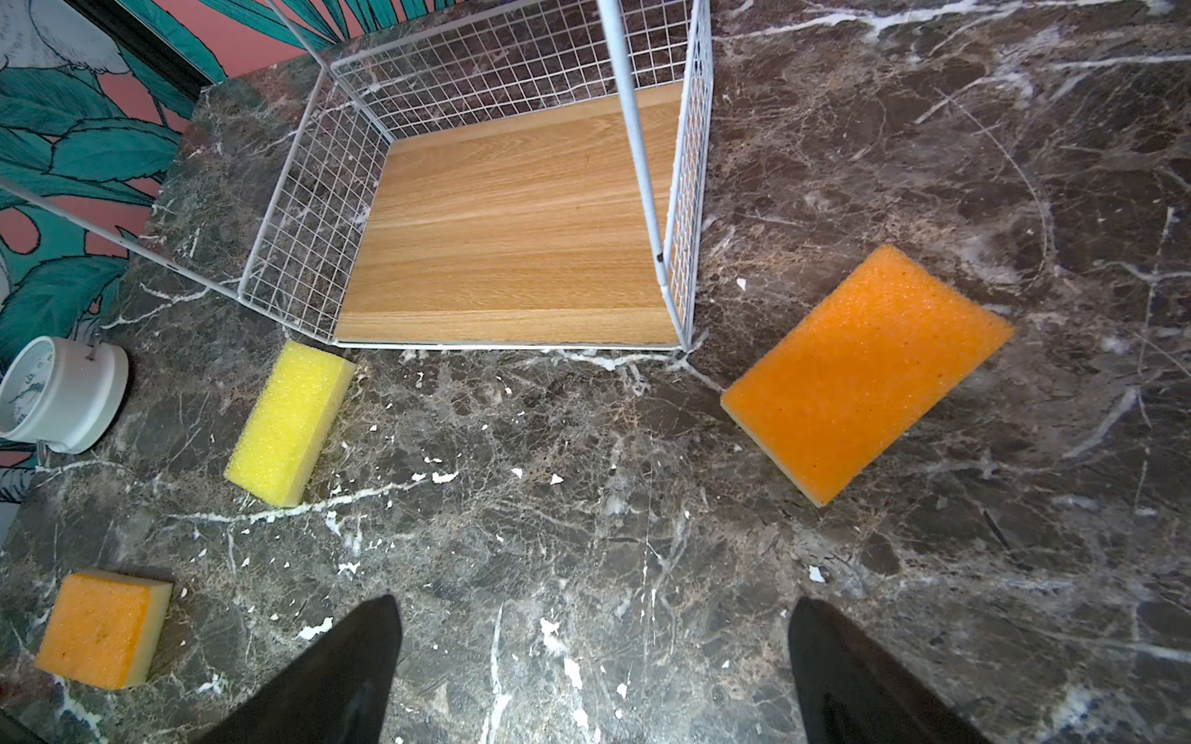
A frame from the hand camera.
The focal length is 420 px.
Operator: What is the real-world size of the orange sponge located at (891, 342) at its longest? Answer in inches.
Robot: 4.6 inches.
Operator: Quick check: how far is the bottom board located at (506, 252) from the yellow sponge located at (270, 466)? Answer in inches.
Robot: 9.5 inches.
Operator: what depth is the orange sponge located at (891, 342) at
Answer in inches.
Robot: 8.2 inches.
